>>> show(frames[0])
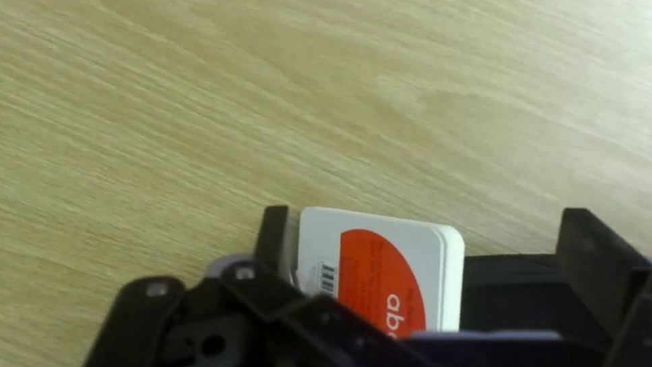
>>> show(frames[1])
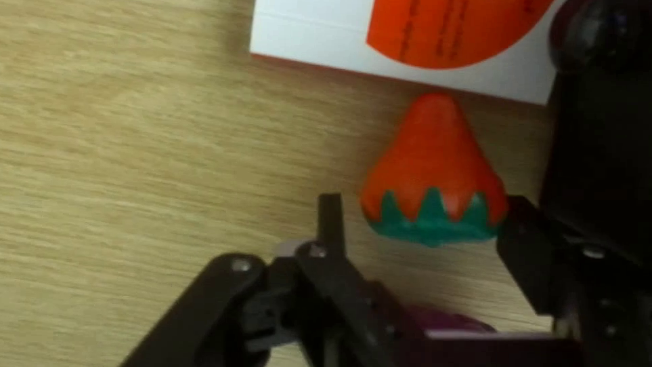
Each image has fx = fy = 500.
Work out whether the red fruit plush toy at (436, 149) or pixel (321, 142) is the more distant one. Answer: pixel (321, 142)
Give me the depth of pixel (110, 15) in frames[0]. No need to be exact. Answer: 29 cm
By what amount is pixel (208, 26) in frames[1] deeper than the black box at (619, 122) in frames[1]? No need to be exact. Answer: 3 cm
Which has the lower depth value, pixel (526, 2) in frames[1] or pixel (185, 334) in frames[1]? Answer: pixel (185, 334) in frames[1]
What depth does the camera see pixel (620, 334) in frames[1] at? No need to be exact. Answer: 9 cm
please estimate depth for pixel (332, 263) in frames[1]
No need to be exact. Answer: 12 cm
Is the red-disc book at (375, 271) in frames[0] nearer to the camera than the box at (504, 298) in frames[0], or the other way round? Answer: the red-disc book
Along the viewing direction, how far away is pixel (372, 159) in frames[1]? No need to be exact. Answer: 18 cm
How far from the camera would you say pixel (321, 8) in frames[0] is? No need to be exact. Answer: 30 cm
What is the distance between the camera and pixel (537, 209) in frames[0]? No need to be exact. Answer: 31 cm
